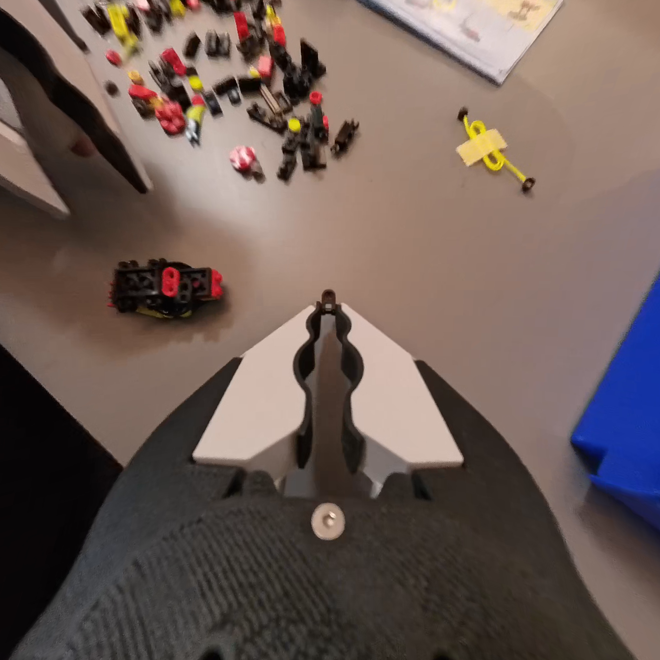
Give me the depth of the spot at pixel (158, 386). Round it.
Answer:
16 centimeters
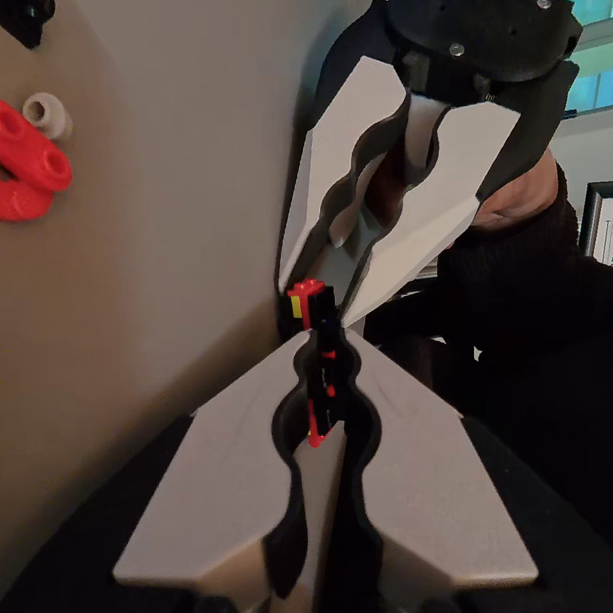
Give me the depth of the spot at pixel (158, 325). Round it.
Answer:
11 centimeters
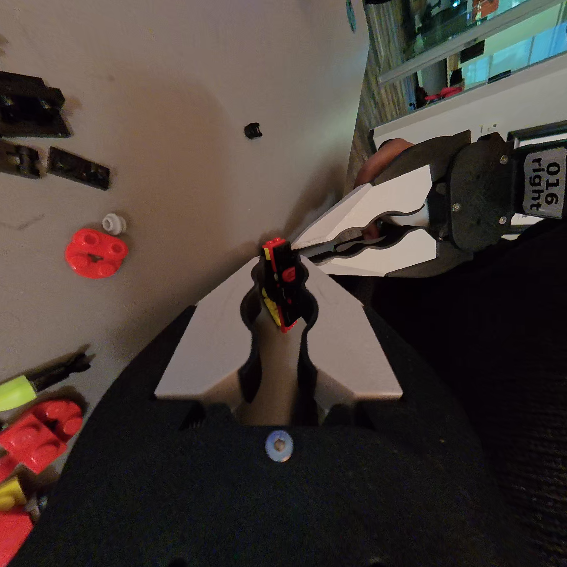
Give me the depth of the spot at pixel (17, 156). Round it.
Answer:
7 centimeters
